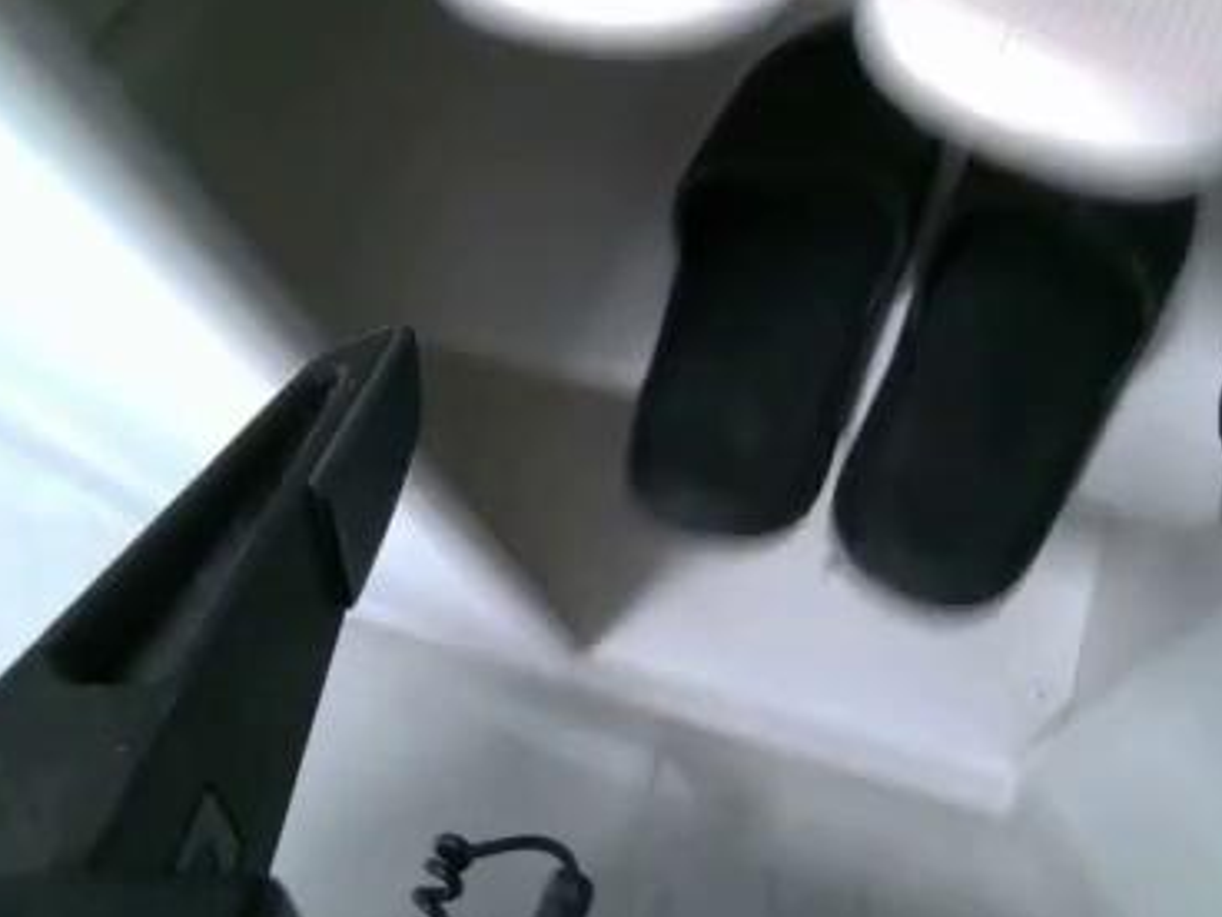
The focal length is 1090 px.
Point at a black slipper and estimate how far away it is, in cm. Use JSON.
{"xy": [815, 164], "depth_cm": 43.3}
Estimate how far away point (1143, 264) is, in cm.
40.5
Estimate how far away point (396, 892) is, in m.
0.76
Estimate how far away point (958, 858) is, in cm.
73.6
